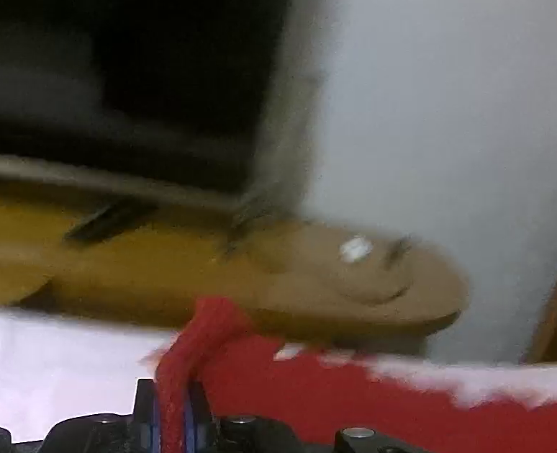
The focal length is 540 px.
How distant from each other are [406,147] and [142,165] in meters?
0.616

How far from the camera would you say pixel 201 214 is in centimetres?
78.2

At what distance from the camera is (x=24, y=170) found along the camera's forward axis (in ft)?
2.063

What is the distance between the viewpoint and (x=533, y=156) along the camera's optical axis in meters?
1.208

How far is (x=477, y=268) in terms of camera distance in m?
1.245

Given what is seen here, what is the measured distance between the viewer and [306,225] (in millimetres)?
989

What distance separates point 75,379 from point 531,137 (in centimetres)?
122.7

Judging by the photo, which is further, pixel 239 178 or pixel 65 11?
pixel 239 178

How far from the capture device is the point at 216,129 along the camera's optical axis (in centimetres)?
69.6

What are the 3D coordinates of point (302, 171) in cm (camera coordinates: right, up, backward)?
(4.8, 10.5, -104.5)

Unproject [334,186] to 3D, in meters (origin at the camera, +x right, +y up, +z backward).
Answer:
(0.114, 0.080, -1.076)

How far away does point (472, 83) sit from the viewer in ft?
3.625

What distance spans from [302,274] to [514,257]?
77.4 cm

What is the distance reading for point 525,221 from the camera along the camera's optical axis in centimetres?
125.2

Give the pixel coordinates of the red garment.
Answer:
(494, 437)

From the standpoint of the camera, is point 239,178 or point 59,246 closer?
point 59,246

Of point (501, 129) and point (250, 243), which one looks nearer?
point (250, 243)

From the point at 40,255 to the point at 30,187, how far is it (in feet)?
0.492
